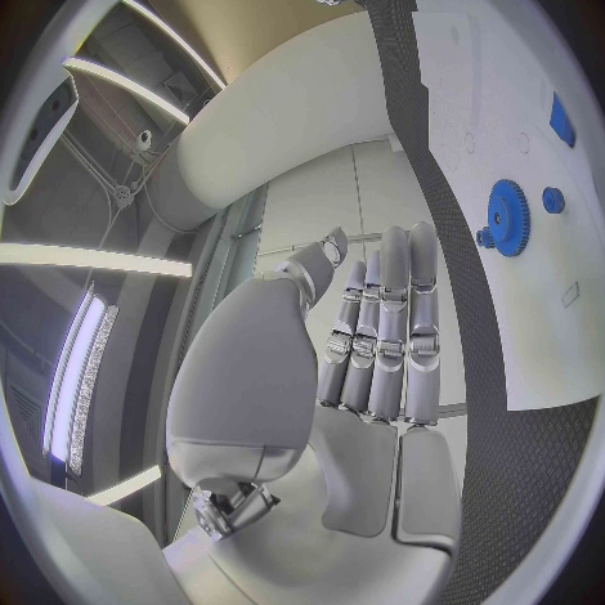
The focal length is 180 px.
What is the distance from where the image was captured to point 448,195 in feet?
0.702

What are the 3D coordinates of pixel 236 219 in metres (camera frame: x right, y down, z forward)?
(-0.919, -0.923, 2.232)

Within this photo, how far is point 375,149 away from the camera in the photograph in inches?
51.19

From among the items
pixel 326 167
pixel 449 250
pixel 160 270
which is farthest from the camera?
pixel 326 167

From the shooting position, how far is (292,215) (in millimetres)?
1418

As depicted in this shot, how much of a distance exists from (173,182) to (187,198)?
20.0 centimetres

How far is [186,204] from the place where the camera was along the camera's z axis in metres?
1.447

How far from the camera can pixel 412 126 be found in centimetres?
28.8

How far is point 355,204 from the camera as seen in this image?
1.204 meters

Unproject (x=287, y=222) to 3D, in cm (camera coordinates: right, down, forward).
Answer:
(-12.6, -54.4, 141.7)

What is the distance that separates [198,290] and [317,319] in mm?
1403

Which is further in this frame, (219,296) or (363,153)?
(219,296)

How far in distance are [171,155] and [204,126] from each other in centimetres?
38.9

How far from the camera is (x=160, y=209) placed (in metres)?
1.418

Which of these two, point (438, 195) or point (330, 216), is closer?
point (438, 195)

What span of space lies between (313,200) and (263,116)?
0.664 m

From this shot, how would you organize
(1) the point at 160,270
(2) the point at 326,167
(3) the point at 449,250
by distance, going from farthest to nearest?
(2) the point at 326,167, (1) the point at 160,270, (3) the point at 449,250

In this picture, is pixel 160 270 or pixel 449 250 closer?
pixel 449 250

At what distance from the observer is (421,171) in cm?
31.8

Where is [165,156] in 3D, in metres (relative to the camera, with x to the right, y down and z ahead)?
(-1.248, -1.067, 1.102)

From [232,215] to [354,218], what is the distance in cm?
171.4

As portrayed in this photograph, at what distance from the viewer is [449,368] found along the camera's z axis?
0.696m

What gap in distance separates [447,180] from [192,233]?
2422mm
